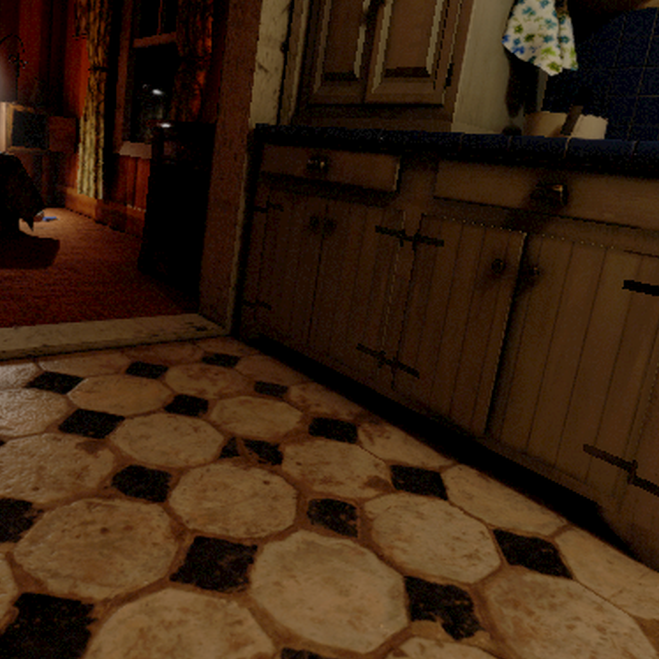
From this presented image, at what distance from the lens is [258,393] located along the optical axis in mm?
1714

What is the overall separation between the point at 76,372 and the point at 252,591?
97cm

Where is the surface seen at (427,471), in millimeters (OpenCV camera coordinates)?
(230, 336, 1438)

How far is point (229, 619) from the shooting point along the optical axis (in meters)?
0.89

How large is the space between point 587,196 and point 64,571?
120 cm

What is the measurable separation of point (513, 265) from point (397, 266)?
1.17ft

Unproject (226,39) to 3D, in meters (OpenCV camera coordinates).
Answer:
(-0.39, -1.11, 2.02)

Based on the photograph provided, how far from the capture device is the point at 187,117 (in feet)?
10.5

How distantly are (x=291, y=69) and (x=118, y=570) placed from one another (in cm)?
173

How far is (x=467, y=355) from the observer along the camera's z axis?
1431 millimetres

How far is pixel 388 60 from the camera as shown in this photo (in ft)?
5.55

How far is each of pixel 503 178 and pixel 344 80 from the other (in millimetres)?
812

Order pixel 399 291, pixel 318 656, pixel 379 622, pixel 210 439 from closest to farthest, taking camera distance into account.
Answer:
pixel 318 656, pixel 379 622, pixel 210 439, pixel 399 291

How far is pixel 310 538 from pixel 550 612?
1.38 feet

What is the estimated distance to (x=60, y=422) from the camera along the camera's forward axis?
1.35 m

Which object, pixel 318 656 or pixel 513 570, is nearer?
pixel 318 656

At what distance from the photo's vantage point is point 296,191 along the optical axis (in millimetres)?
1845

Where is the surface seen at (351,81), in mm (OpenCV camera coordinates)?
(71, -841, 1841)

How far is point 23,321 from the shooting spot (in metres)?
1.99

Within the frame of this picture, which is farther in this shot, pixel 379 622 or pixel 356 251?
pixel 356 251

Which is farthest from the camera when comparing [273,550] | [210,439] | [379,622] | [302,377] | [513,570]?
[302,377]

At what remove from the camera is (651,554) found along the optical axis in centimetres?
122

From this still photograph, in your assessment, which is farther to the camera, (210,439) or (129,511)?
(210,439)
